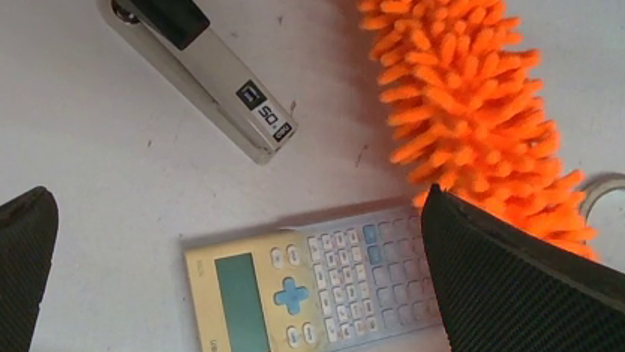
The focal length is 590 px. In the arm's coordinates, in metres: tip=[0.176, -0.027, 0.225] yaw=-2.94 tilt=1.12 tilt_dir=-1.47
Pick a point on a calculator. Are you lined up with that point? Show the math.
Calculator: pixel (309, 292)
Spot straight below the gripper: (166, 242)
Gap right in the picture ≈ 0.085 m
Gap up in the picture ≈ -0.030 m
Picture right, in the arm's axes = (cos(yaw), sin(yaw)) = (cos(-2.94), sin(-2.94)) = (-0.980, -0.200)
Picture up, in the arm's axes = (-sin(yaw), cos(yaw)) = (0.200, -0.980)
Move = gap right · picture right + gap up · picture up = 0.085 · (-0.980, -0.200) + (-0.030) · (0.200, -0.980) = (-0.089, 0.012) m
Target = tip + move = (0.176, -0.027) + (-0.089, 0.012) = (0.087, -0.015) m
Length of the move = √((-0.089)² + 0.012²) = 0.090 m
Lined up (within 0.02 m)? 0.090 ≥ 0.02, so no
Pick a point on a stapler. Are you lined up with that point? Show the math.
Stapler: pixel (152, 12)
Spot straight below the gripper: (166, 242)
Gap right in the picture ≈ -0.015 m
Gap up in the picture ≈ 0.126 m
Picture right, in the arm's axes = (cos(yaw), sin(yaw)) = (cos(-2.94), sin(-2.94)) = (-0.980, -0.200)
Picture up, in the arm's axes = (-sin(yaw), cos(yaw)) = (0.200, -0.980)
Move = gap right · picture right + gap up · picture up = -0.015 · (-0.980, -0.200) + 0.126 · (0.200, -0.980) = (0.040, -0.120) m
Target = tip + move = (0.176, -0.027) + (0.040, -0.120) = (0.216, -0.147) m
Length of the move = √(0.040² + (-0.120)²) = 0.126 m
Lined up (within 0.02 m)? 0.126 ≥ 0.02, so no
